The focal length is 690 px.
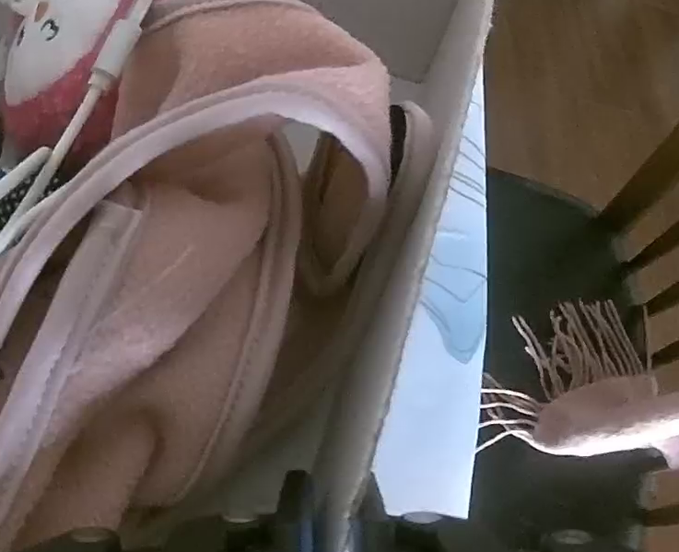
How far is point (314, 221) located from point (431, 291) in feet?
0.335

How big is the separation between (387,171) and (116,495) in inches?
4.03

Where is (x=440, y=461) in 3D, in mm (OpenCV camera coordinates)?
(38, 69, 249)

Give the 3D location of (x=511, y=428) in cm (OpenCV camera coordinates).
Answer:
(14.9, 13.0, 56.9)

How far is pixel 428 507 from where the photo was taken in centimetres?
24.0

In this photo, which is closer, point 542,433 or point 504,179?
point 542,433

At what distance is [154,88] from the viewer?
0.173 meters

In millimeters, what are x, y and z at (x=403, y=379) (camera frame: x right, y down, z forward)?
(24, 39, 261)

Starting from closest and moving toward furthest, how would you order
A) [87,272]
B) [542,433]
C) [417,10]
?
[87,272]
[417,10]
[542,433]

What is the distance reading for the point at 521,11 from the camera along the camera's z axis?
57.44 inches

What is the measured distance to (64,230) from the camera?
5.31 inches

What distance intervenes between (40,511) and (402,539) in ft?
0.293

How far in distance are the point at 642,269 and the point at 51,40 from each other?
0.629 metres

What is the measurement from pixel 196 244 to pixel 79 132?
0.056 m

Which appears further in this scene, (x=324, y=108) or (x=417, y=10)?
(x=417, y=10)

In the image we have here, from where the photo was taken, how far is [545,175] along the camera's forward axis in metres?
1.242

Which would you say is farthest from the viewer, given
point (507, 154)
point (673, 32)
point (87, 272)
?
point (673, 32)

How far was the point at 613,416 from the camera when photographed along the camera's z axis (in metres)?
0.522

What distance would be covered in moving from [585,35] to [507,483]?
4.086 ft

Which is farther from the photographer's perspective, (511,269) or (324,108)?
(511,269)

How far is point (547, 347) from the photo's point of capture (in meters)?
0.616

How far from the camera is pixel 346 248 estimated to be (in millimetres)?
182

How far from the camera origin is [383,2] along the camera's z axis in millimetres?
275
